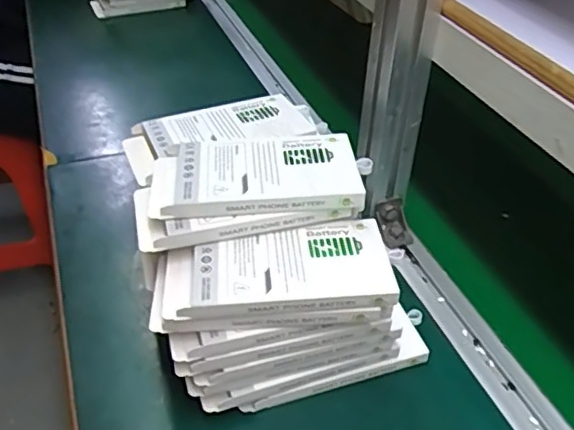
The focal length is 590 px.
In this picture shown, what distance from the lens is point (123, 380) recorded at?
0.445m

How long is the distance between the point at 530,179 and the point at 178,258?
0.388 meters

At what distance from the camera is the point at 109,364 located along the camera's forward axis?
451 millimetres

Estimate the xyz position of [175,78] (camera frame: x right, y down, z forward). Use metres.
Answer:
(-0.166, -0.203, 0.877)

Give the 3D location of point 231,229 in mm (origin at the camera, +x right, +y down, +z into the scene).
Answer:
(-38, 10, 407)

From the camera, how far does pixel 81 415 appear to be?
0.420 meters

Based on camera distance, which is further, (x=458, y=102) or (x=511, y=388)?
(x=458, y=102)

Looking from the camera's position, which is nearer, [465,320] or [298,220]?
[298,220]

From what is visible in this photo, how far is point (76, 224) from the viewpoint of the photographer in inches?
23.15

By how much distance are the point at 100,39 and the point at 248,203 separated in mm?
635

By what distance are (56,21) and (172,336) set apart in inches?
26.86

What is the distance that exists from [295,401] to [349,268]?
11.7 cm

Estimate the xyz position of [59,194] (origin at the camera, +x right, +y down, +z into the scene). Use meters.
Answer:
(-0.236, -0.022, 0.614)

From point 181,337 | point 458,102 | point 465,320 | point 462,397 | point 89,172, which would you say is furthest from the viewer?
point 89,172

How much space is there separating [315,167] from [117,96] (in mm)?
477

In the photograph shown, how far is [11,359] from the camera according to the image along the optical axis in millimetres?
1255

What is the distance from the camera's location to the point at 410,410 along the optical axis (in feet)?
1.425

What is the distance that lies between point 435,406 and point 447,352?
5.2 cm

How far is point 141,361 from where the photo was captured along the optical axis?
0.459 metres

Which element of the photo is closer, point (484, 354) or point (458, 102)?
point (484, 354)

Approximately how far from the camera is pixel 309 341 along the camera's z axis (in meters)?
0.403

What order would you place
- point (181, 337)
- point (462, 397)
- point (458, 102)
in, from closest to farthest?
point (181, 337)
point (462, 397)
point (458, 102)

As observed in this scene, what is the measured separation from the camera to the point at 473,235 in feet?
2.001
